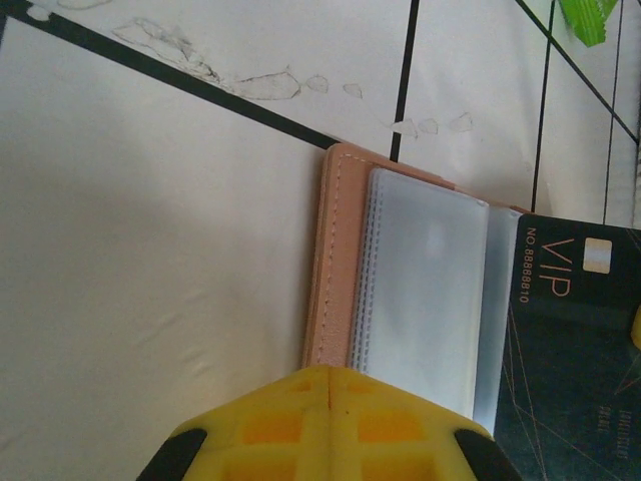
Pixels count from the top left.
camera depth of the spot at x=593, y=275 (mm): 130
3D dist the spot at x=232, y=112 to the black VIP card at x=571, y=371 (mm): 133
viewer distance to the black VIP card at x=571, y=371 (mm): 130
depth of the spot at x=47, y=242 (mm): 70
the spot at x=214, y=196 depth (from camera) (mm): 90
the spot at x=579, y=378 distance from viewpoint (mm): 130
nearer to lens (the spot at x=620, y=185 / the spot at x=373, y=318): spot at x=373, y=318
